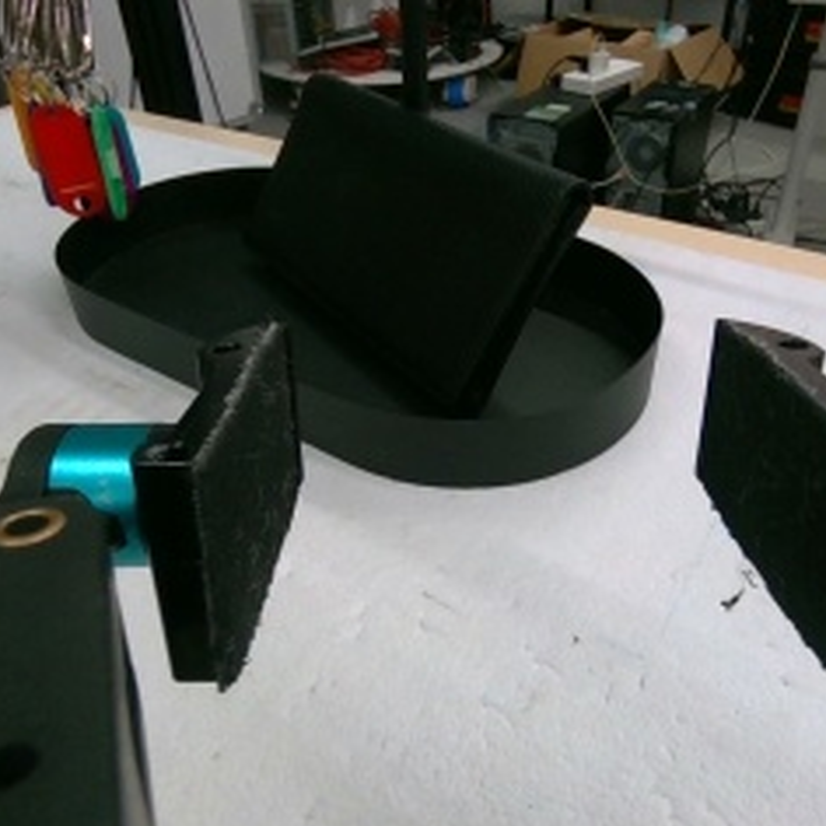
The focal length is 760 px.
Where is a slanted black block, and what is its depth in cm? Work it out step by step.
Position in the image: (418, 225)
Edges: (364, 346), (455, 130)
Apparent span = √((455 - 364)² + (346 - 130)²) = 234 px
Physical span ≈ 9.4 cm
Distance = focal length · physical span / apparent span = 760 · 9.4 / 234 = 30.5 cm
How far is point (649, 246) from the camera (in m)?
0.42
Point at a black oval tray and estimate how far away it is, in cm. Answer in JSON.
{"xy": [400, 449], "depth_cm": 25.7}
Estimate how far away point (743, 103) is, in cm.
254.4
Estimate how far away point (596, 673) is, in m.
0.20
